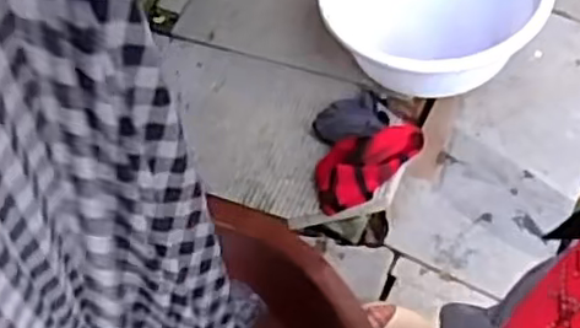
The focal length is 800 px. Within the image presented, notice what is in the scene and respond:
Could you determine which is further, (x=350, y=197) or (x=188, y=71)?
(x=188, y=71)

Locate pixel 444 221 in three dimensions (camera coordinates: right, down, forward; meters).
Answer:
(0.267, 0.100, 1.424)

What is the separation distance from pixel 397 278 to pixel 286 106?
36.3 cm

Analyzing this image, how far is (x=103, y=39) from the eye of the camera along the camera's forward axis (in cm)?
47.9

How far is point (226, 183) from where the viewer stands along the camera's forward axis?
4.584 feet

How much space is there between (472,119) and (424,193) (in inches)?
7.14

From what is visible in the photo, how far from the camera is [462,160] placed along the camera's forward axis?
1.48 m

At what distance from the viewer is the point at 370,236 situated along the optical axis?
4.634 ft

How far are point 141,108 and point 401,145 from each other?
81.4 cm

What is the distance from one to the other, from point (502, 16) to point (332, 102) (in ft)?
1.03

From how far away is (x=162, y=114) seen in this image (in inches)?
22.59

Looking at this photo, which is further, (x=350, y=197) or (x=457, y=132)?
(x=457, y=132)

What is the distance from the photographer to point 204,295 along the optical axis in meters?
0.80

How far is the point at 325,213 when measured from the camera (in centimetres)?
134.2

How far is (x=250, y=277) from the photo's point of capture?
133.4cm

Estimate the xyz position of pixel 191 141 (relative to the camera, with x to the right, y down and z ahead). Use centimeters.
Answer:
(-17.5, -3.9, 141.8)

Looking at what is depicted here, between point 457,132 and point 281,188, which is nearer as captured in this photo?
point 281,188

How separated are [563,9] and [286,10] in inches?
21.18

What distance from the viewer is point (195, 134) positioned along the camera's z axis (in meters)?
1.42

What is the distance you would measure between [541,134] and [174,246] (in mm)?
996

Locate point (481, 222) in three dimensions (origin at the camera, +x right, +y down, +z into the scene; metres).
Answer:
(0.330, 0.102, 1.426)
